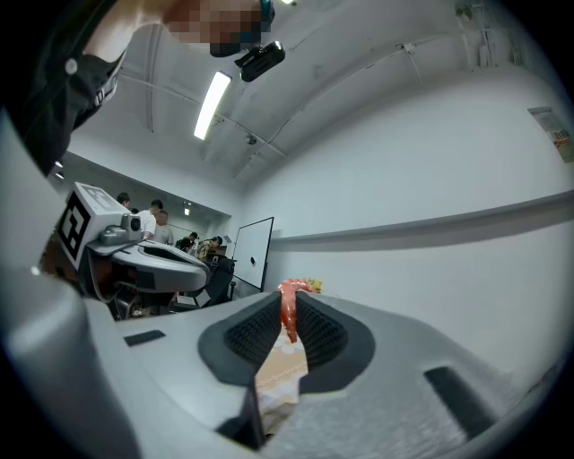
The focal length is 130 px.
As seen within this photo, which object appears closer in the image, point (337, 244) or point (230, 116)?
point (337, 244)

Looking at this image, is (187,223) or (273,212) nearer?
(273,212)

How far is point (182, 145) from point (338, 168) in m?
3.654

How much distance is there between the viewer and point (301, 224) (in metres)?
1.513

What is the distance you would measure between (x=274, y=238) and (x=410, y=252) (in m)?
1.507

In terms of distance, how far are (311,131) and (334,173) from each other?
42.09 inches

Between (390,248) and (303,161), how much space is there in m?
1.605

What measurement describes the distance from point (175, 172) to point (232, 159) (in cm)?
140.9

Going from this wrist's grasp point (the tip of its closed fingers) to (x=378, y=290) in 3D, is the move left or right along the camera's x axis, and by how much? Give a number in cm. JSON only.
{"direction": "right", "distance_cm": 70.0}

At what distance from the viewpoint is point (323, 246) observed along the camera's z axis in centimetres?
138.7

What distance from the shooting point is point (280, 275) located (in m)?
1.765

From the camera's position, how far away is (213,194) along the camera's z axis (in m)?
3.065

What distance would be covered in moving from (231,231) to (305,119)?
284.4 centimetres

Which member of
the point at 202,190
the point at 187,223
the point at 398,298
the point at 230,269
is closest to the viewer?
the point at 398,298

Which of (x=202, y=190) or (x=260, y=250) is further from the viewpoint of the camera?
(x=202, y=190)

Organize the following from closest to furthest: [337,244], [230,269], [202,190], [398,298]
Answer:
[398,298] → [337,244] → [230,269] → [202,190]

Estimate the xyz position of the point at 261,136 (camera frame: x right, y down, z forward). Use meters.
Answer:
(-0.483, -1.680, 2.254)

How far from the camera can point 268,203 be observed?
7.555 ft

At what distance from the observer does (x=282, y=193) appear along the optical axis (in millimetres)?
2051

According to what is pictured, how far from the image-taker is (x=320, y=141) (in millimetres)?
1734

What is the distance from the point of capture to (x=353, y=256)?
110.0 centimetres

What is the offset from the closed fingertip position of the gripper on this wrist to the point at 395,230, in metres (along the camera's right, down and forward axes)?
(0.846, -0.014, 0.782)

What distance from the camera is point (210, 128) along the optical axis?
2107mm

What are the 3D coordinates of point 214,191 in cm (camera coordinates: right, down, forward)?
(-180.9, -86.4, 309.7)

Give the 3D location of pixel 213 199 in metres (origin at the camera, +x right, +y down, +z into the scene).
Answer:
(-1.819, -0.649, 3.048)

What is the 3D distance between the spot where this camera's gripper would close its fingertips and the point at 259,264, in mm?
1600

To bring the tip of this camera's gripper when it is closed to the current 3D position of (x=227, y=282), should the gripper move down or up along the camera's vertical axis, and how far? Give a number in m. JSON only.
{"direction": "down", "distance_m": 0.537}
